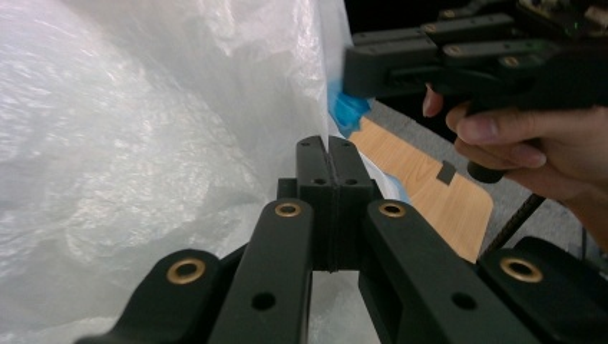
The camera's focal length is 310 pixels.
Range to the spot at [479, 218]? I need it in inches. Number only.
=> 16.4
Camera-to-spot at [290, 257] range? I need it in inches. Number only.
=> 2.4
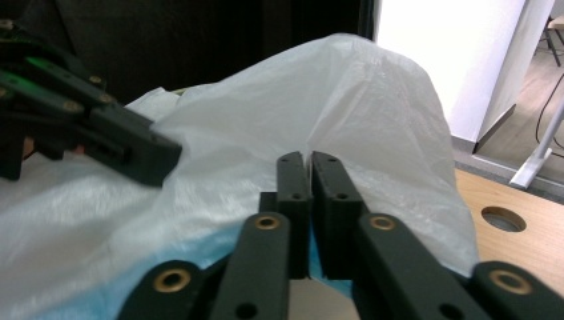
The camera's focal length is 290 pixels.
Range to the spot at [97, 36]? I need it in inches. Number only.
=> 40.1
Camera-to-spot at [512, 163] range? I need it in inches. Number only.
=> 60.7
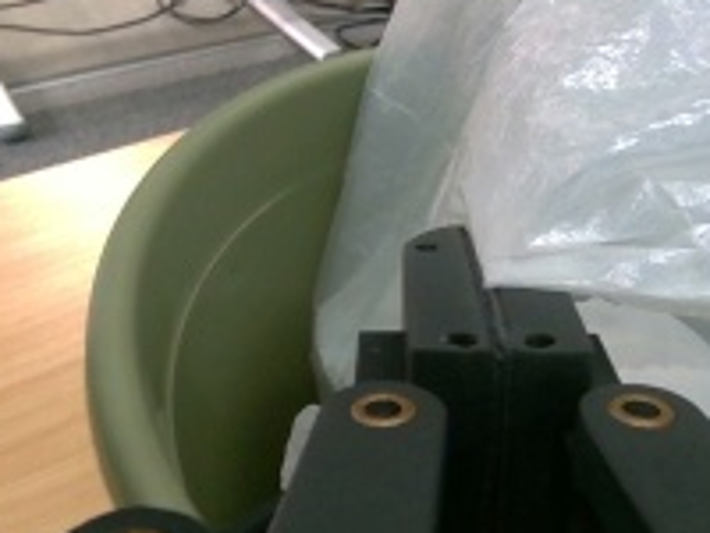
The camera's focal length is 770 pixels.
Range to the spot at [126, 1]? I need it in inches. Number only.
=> 82.8
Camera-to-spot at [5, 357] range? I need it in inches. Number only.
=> 15.4
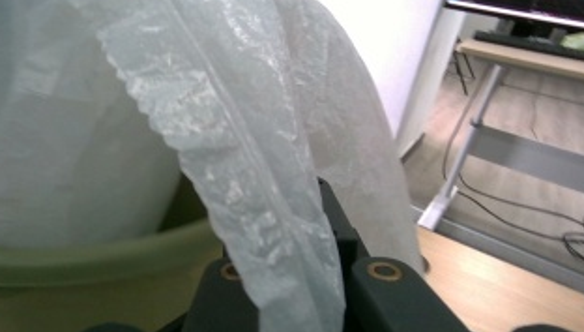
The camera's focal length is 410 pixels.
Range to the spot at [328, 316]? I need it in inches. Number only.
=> 2.7
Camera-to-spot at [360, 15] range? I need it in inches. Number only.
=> 68.4
